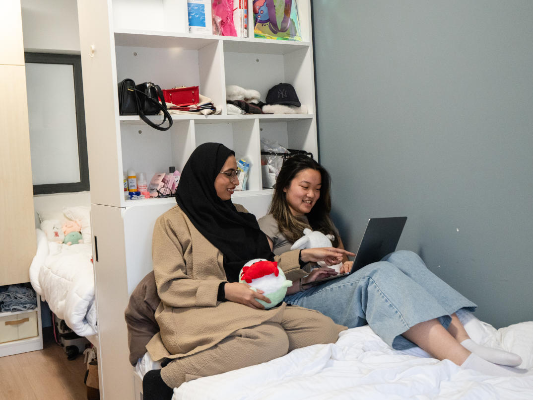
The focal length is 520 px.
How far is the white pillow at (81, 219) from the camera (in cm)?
371.0
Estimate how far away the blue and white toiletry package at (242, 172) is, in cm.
239.8
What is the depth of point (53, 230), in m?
3.678
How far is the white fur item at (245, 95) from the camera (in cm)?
241.6
